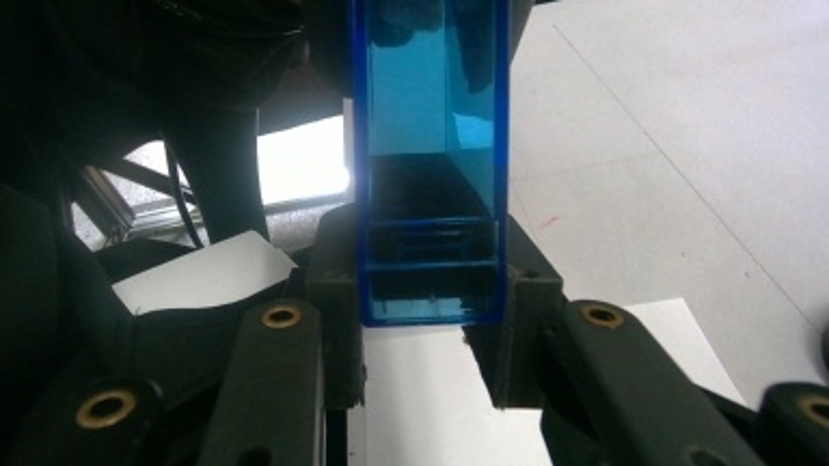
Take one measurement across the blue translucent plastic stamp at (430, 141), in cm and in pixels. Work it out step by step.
True size ≈ 2.5 cm
Endpoints: (357, 141), (506, 141)
Apparent size = 506 - 357 = 149 px
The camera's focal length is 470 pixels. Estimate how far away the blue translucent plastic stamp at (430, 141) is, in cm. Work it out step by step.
Depth = focal length × true size / apparent size = 470 × 2.5 / 149 = 7.9 cm
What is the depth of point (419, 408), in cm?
20.3
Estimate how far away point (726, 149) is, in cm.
27.2
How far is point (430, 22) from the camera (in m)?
0.079
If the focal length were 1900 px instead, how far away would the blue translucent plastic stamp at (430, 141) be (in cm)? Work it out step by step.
Depth = focal length × true size / apparent size = 1900 × 2.5 / 149 = 31.9 cm
